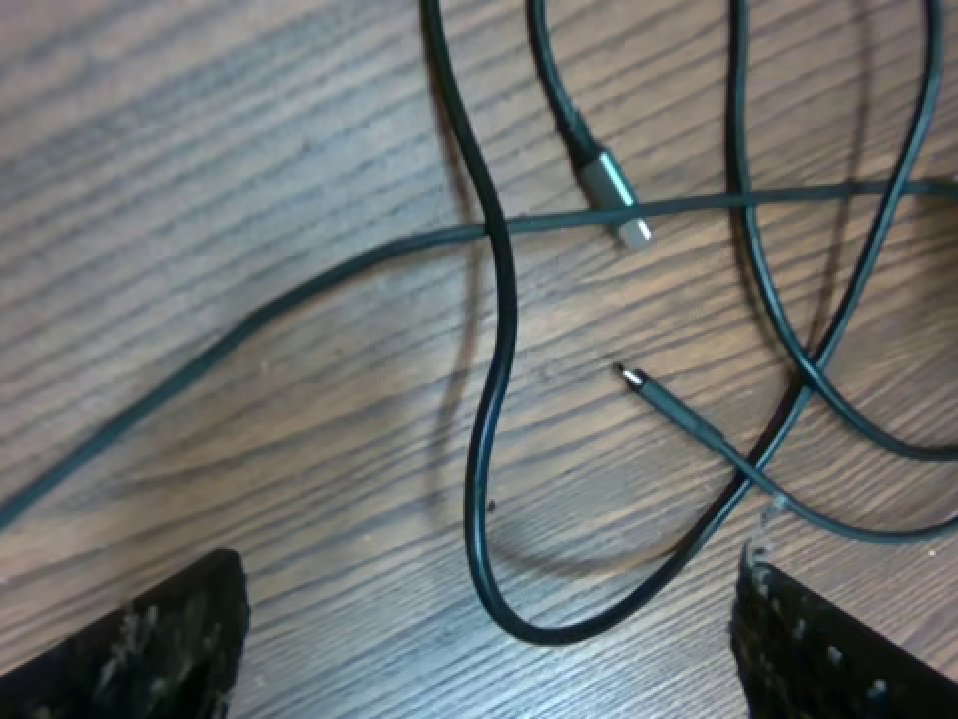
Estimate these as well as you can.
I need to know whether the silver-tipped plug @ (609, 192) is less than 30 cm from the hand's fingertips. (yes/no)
Yes

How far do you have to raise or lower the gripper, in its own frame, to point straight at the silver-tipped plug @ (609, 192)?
Up 3.2 cm

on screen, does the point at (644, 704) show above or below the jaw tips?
Below

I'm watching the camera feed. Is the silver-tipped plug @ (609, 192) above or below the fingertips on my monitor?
Above

